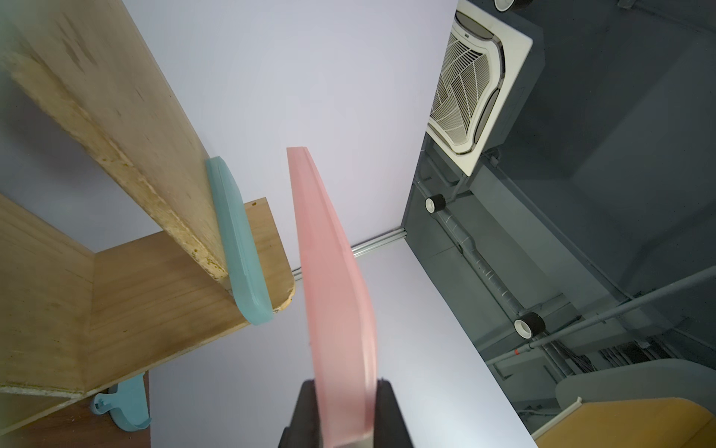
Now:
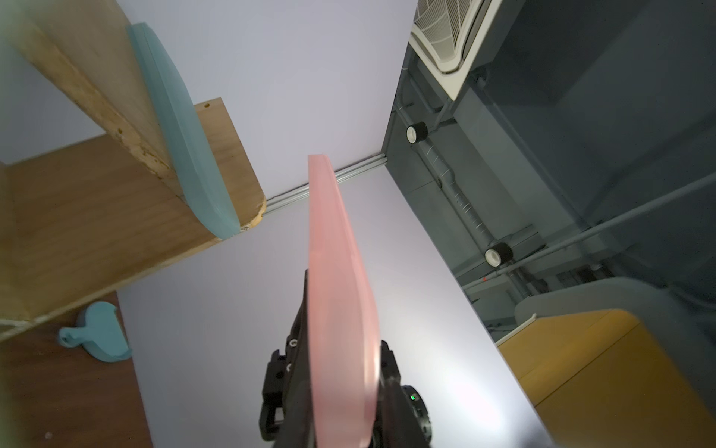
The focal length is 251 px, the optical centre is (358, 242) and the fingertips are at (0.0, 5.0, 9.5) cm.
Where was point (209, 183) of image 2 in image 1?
[253, 280]
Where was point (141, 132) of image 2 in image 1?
[210, 248]
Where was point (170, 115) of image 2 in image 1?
[229, 228]
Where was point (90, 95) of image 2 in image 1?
[182, 231]
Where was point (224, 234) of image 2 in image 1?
[258, 321]
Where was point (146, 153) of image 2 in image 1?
[210, 262]
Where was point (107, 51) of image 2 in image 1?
[194, 190]
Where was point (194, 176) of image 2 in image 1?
[242, 277]
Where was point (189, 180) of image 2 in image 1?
[238, 279]
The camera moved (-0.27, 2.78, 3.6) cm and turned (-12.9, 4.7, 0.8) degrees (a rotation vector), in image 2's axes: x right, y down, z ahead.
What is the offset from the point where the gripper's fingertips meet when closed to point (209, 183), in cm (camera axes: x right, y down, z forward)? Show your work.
Match in image 1: (253, 280)
Lens distortion: small, but non-square pixels can throw off triangulation
Depth by eye ~ 21.0 cm
Right of the camera ~ -12.4 cm
Down from the camera ~ -4.7 cm
Offset = (right, down, depth) - fingertips = (-12.4, -4.7, 21.0) - (0.0, 5.0, 9.5) = (-12.4, -9.7, 11.5) cm
Is that point where the fingertips would close? no
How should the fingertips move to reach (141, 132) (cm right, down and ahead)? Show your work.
Match in image 1: (210, 248)
Lens distortion: small, but non-square pixels can throw off triangulation
Depth by eye ~ 16.9 cm
Right of the camera ~ -14.6 cm
Down from the camera ~ -7.0 cm
Offset = (right, down, depth) - fingertips = (-14.6, -7.0, 16.9) - (0.0, 5.0, 9.5) = (-14.6, -12.0, 7.4) cm
Is that point where the fingertips would close? no
